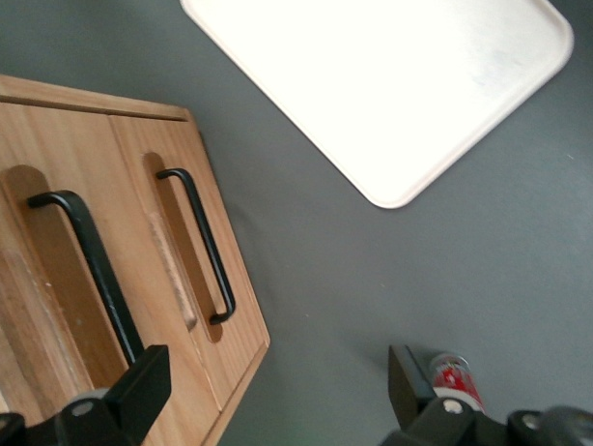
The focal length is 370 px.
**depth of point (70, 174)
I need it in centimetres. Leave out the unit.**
27.6

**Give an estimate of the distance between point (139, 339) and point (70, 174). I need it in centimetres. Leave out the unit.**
13.2

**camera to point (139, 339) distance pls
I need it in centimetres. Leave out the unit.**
26.0

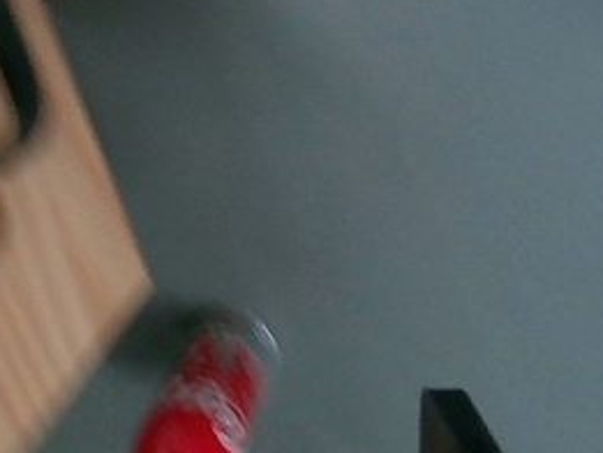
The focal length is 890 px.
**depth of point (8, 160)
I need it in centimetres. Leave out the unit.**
24.5

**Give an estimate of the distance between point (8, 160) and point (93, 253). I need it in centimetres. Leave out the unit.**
8.1

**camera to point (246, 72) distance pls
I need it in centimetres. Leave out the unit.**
49.6

